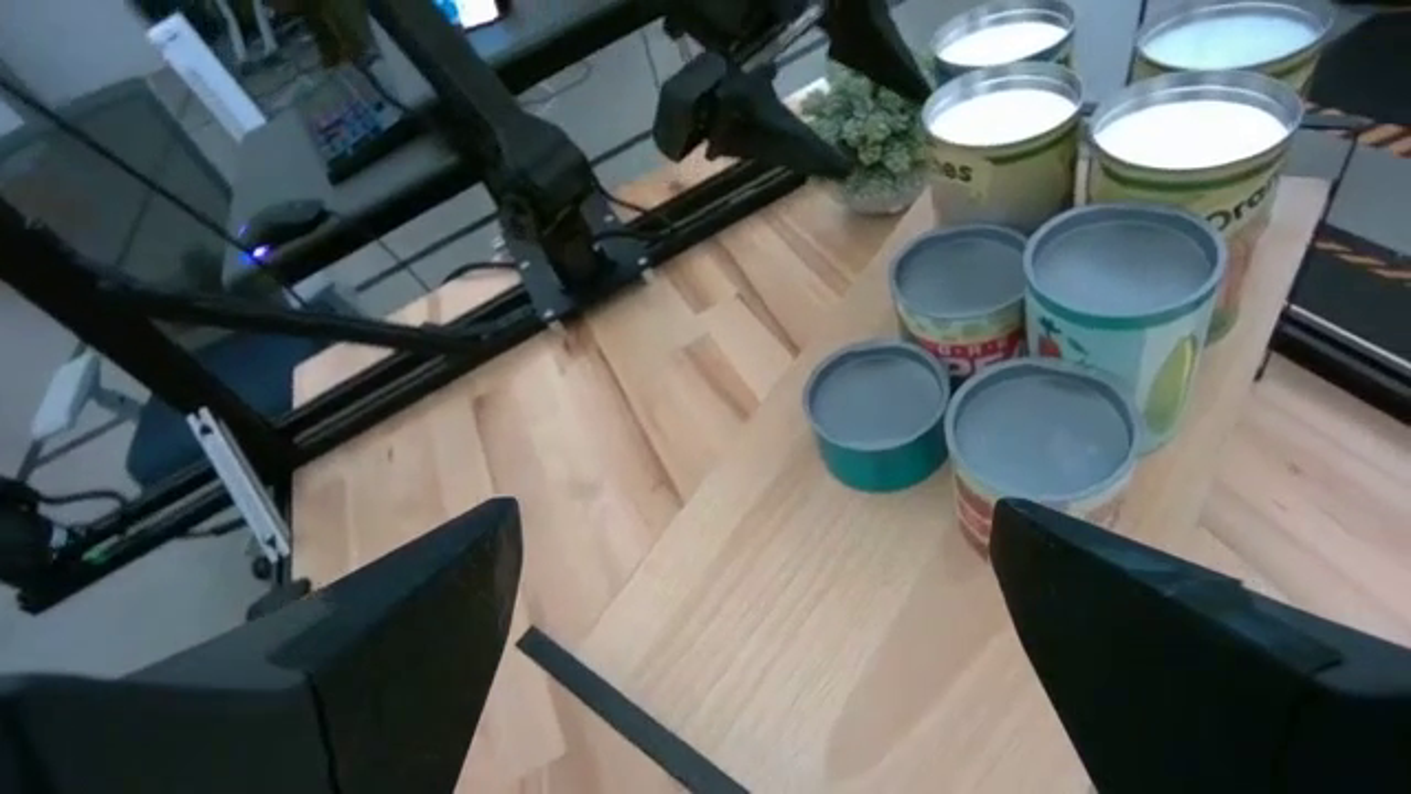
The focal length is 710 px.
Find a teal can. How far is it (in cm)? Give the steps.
Position in the image: (1125, 261)
Opposite edges: (1027, 293), (1204, 342)
Span in pixels = sqrt((1204 - 1027)^2 + (342 - 293)^2) = 184 px
Real span: about 6.5 cm
Distance = focal length * real span / span in pixels = 710 * 6.5 / 184 = 25.1 cm
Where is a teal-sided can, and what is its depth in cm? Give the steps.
Position in the image: (878, 384)
Opposite edges: (877, 340), (877, 490)
Span in pixels = 490 - 340 = 150 px
Real span: about 7.0 cm
Distance = focal length * real span / span in pixels = 710 * 7.0 / 150 = 33.1 cm
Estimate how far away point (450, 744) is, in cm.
8.2
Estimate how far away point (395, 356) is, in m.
0.768
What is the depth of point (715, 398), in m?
0.599
